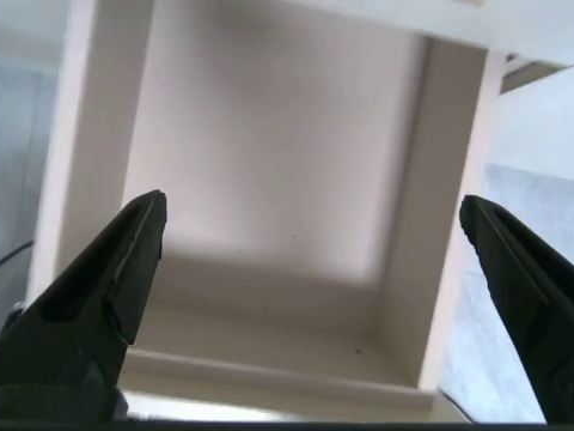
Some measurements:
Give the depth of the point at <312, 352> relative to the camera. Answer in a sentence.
Seen from the camera, the point at <312, 352> lies at a depth of 413 mm.
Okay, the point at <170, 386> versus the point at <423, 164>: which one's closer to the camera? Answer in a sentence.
In the depth comparison of the point at <170, 386> and the point at <423, 164>, the closer one is the point at <170, 386>.
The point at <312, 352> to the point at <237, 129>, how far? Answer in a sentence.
The actual distance between the point at <312, 352> and the point at <237, 129> is close to 257 mm.
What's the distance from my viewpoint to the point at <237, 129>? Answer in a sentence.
The estimated depth of the point at <237, 129> from the camera is 446 mm.
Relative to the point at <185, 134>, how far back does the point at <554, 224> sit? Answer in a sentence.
The offset in depth of the point at <554, 224> relative to the point at <185, 134> is 415 mm.
